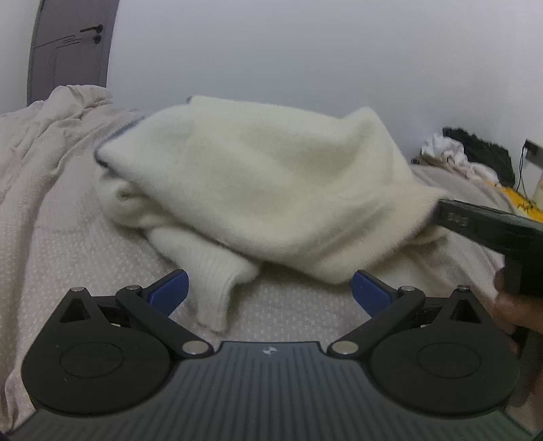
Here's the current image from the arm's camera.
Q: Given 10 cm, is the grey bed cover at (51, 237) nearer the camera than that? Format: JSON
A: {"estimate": false}
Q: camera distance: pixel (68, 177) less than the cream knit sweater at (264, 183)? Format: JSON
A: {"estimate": false}
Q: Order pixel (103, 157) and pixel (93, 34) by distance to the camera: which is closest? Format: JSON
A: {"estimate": "pixel (103, 157)"}
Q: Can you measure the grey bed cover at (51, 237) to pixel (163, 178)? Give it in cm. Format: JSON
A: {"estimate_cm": 13.8}
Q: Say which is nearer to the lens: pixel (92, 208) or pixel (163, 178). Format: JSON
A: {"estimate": "pixel (163, 178)"}
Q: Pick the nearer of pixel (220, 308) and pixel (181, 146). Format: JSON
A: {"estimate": "pixel (220, 308)"}
